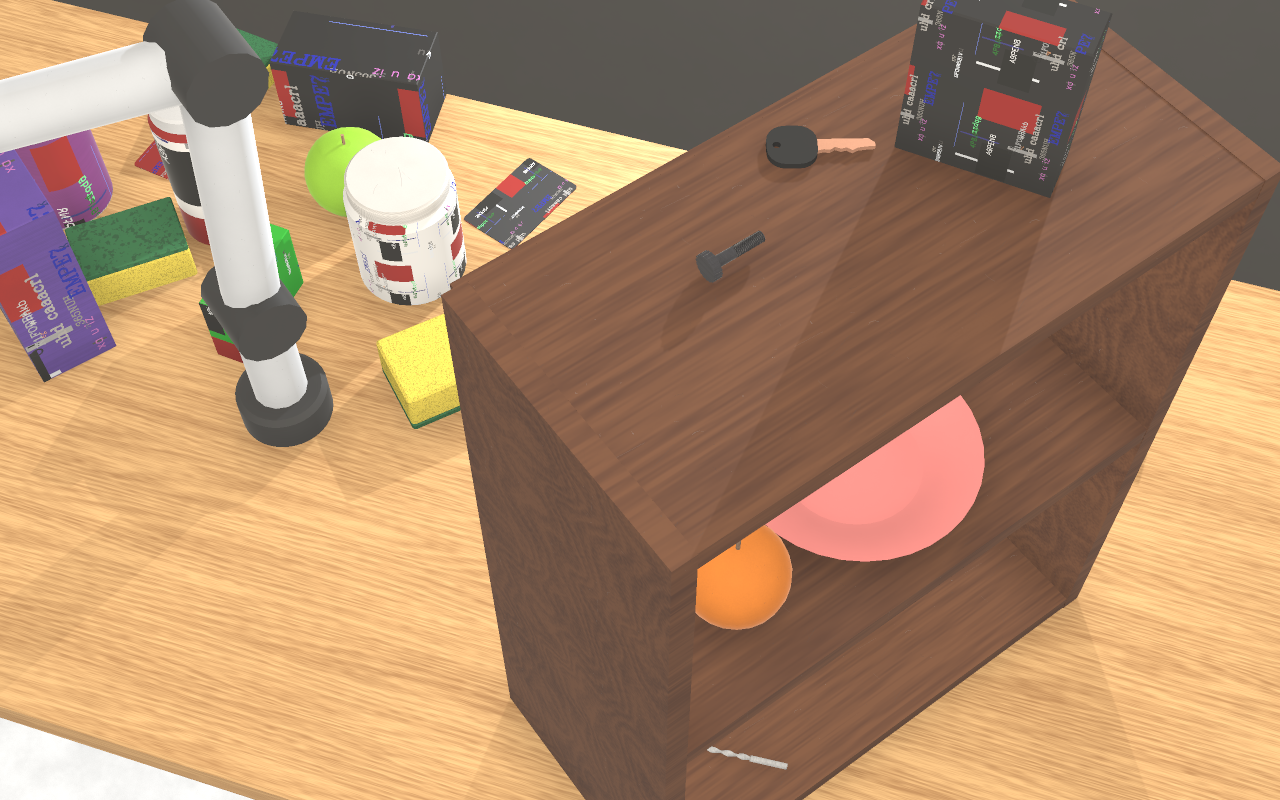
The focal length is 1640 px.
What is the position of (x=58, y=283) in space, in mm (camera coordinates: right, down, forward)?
(-427, -86, 1204)

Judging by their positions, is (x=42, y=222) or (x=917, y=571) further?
(x=42, y=222)

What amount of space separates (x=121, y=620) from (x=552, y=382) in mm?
573

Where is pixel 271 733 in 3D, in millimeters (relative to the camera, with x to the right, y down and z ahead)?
(-250, 226, 1111)

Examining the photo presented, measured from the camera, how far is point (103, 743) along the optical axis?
1118mm

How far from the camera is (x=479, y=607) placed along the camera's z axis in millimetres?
1163

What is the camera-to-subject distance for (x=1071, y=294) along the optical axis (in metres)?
0.744

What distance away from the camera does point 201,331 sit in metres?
1.297

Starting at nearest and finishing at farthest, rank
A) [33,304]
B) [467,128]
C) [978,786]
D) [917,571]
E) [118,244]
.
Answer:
1. [917,571]
2. [978,786]
3. [33,304]
4. [118,244]
5. [467,128]

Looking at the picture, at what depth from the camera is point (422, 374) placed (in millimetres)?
1226

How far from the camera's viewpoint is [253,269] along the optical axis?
3.558 ft

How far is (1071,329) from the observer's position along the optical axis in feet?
3.208

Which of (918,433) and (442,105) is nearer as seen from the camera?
(918,433)

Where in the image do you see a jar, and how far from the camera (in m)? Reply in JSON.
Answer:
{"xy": [404, 220], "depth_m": 1.223}

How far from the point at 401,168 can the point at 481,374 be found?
1.713 feet

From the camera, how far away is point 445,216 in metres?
1.243

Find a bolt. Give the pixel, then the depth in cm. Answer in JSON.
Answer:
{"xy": [715, 262], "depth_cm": 73.8}

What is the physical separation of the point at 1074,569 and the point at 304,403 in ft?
1.856

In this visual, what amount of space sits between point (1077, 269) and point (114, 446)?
2.545 ft
